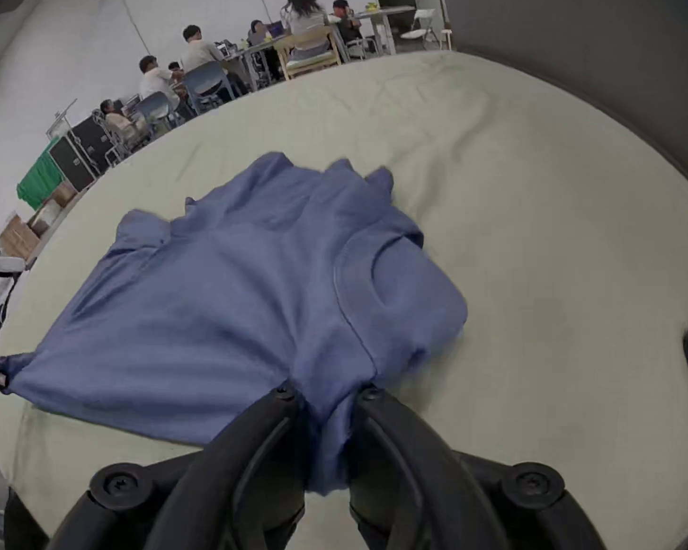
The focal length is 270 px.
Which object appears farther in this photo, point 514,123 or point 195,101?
point 195,101

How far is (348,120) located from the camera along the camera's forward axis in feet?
1.43

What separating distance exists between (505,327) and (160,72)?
12.366ft

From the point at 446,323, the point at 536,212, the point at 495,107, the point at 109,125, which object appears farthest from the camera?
the point at 109,125

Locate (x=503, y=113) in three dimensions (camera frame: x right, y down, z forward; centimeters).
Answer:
(27.2, -26.5, 35.0)

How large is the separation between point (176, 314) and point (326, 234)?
0.12 meters

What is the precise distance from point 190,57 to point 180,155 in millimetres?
2529

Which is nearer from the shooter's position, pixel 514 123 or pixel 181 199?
pixel 514 123

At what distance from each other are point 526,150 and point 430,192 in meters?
0.17

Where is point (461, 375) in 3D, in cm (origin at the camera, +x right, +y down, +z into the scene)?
(7.3, 6.2, 15.0)

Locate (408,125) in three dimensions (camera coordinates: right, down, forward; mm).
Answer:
(104, -230, 370)

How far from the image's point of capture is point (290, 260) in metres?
0.17

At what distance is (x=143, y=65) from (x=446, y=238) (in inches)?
148.56

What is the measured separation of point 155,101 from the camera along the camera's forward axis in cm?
218.5

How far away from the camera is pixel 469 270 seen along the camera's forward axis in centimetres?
19.5

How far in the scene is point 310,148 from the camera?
0.39 m

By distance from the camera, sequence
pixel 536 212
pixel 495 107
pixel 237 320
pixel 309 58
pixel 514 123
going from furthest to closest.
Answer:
pixel 309 58, pixel 495 107, pixel 514 123, pixel 536 212, pixel 237 320

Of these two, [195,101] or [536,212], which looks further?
[195,101]

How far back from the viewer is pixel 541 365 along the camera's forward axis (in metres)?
0.14

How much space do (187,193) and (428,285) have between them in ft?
1.49

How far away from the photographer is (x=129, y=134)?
2.56 metres

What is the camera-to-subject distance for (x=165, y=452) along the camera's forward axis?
0.15 m

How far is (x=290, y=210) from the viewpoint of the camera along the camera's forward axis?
209 millimetres
